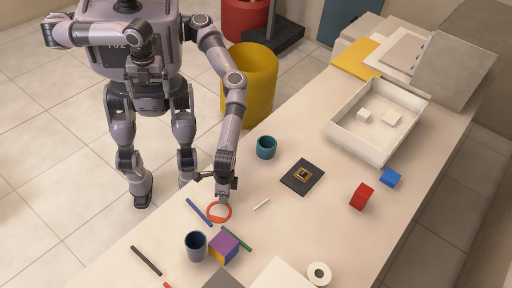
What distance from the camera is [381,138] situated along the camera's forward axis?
1.533 metres

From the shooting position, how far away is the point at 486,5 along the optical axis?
5.683 feet

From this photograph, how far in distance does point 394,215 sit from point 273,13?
217.0 cm

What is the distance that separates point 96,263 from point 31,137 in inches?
70.34

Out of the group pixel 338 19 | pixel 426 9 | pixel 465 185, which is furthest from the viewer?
pixel 338 19

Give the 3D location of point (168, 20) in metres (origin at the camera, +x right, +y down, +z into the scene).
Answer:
(-0.301, -0.425, 1.250)

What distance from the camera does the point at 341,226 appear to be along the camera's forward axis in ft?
4.143

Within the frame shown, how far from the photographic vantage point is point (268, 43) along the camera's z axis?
3145mm

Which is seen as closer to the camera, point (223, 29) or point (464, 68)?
point (464, 68)

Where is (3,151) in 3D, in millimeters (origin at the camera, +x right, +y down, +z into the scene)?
(-1669, 50, 2401)

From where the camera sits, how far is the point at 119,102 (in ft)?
5.413

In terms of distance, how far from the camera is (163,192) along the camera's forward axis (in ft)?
7.507

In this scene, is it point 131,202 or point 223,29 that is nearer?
point 131,202

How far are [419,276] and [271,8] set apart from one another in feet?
7.252

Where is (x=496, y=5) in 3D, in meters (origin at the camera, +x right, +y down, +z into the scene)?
(1.153, -0.664, 1.740)

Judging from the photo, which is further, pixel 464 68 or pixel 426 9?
pixel 426 9

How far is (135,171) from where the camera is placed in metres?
1.891

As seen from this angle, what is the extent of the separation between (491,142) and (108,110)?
9.030 ft

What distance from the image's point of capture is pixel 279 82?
3092 mm

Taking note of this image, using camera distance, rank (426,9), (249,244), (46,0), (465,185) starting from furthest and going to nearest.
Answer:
(46,0) > (426,9) > (465,185) > (249,244)

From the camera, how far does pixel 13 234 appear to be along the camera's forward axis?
6.671 ft

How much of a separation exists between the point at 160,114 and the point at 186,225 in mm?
694

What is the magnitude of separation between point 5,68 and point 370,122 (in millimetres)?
2914
